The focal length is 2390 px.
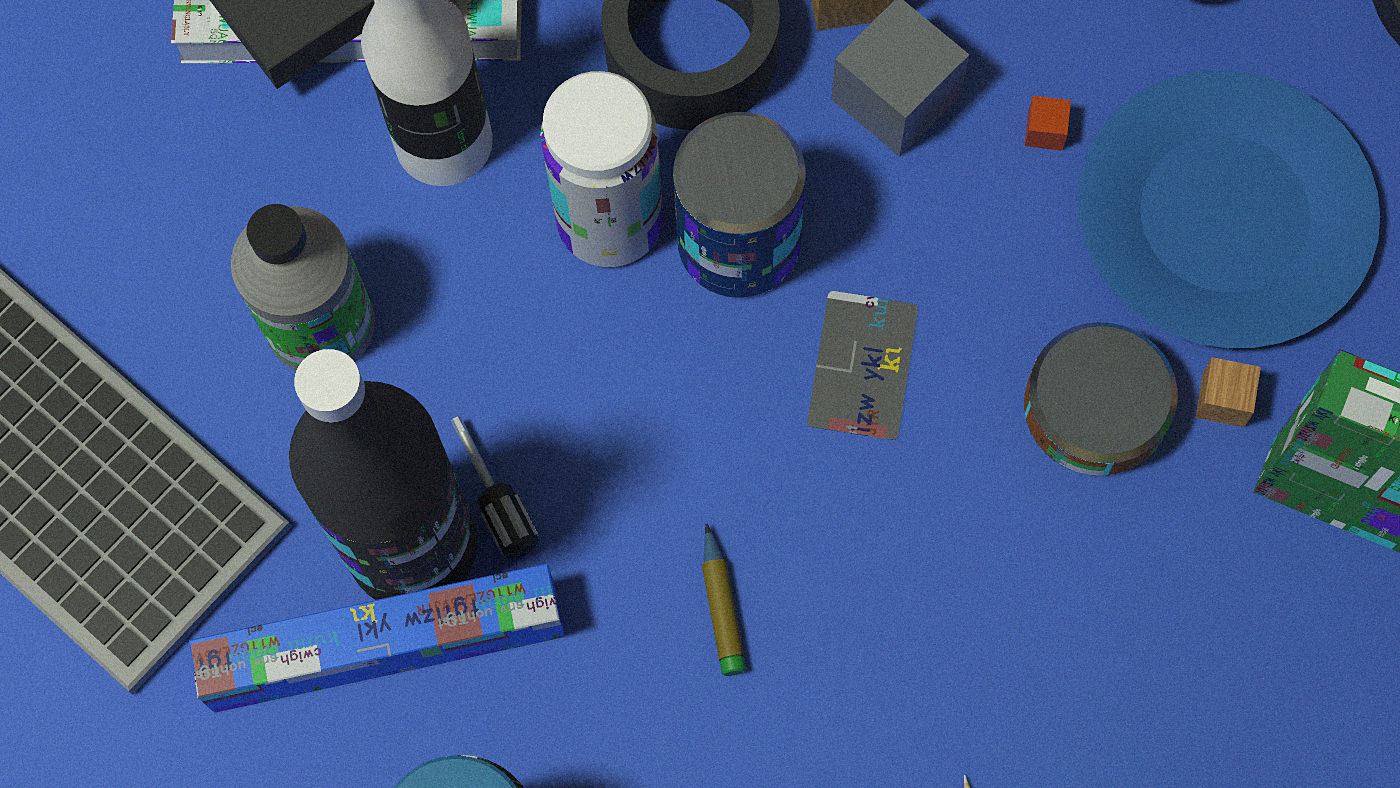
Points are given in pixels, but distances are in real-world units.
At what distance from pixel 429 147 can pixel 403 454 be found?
28.2 centimetres

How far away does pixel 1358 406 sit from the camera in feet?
4.036

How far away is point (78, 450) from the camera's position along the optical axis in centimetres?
138.8

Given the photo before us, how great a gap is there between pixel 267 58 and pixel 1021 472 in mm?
507

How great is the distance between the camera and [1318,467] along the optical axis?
1.305 meters

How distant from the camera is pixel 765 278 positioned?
4.594 ft

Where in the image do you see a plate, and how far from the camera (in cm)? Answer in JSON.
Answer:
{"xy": [1228, 209], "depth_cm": 143.5}

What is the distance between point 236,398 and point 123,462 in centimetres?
7.6

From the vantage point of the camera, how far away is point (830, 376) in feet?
4.623

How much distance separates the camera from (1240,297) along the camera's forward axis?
1.415 m

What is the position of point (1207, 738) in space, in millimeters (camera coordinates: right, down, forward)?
(285, 193, 1340)

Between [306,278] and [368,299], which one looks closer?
[306,278]

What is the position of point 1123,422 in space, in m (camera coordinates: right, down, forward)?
(0.241, 0.016, 1.362)

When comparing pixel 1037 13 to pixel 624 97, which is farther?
pixel 1037 13

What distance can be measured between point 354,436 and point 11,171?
17.45 inches

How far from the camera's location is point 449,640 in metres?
1.317

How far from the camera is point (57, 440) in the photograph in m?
1.387
